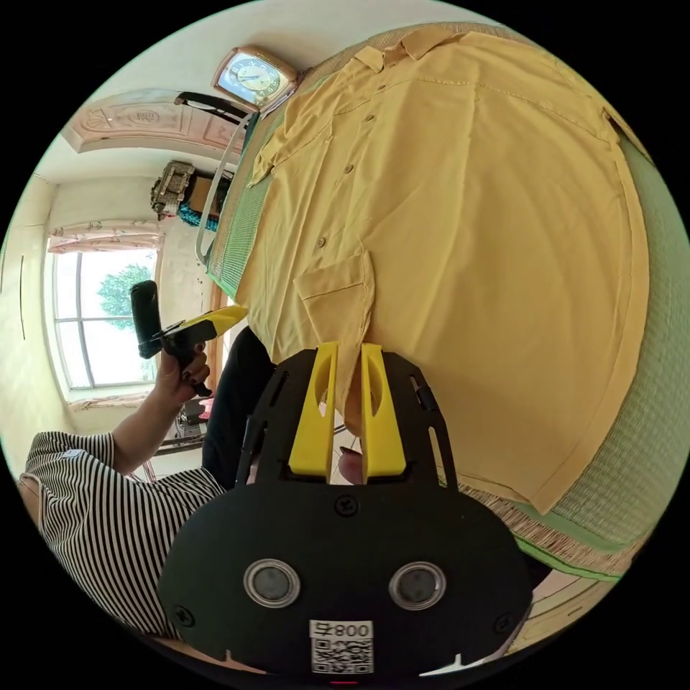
closer: point (394, 465) or point (384, 295): Point (394, 465)
point (411, 328) depth: 13.6 cm
range to point (215, 205): 136.0 cm
